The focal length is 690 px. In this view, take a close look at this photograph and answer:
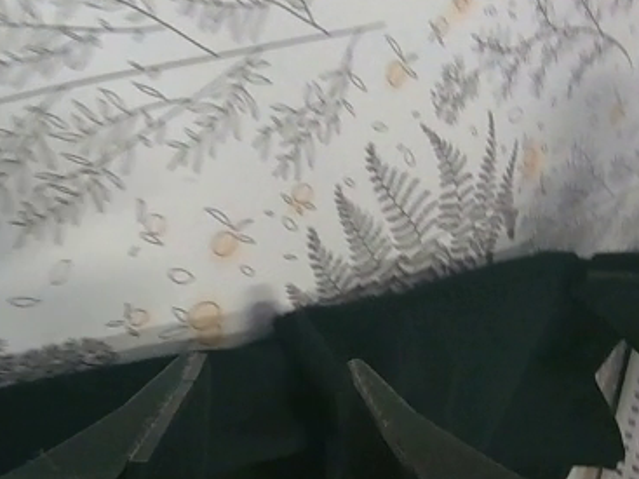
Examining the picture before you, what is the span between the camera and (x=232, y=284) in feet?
0.726

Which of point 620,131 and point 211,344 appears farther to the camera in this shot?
point 620,131

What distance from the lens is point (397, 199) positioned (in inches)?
10.50

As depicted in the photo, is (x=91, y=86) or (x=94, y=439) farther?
(x=91, y=86)

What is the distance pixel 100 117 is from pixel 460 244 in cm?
17.9

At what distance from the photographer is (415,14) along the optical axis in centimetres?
24.5

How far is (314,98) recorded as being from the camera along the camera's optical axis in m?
0.224

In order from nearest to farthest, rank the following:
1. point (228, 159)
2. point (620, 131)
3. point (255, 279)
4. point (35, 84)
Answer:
point (35, 84), point (228, 159), point (255, 279), point (620, 131)

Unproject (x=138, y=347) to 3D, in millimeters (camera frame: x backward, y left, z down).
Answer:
(-202, 55, 33)

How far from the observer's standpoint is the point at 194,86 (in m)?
0.192

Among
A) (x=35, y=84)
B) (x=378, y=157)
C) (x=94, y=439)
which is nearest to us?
(x=94, y=439)

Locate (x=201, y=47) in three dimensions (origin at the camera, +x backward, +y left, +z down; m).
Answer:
(-0.190, 0.033, -0.053)

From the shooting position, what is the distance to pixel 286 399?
0.695 feet

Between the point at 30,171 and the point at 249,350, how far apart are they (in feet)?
0.285

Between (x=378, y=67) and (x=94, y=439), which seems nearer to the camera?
(x=94, y=439)

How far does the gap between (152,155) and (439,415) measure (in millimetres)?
153

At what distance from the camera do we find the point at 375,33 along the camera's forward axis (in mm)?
234

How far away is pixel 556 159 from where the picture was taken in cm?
34.0

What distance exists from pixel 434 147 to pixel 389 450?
19.7 centimetres

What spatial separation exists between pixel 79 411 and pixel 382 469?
0.107m

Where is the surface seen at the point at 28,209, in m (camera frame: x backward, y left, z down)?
(-0.168, 0.073, -0.007)

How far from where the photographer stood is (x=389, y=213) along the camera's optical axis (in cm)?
26.6
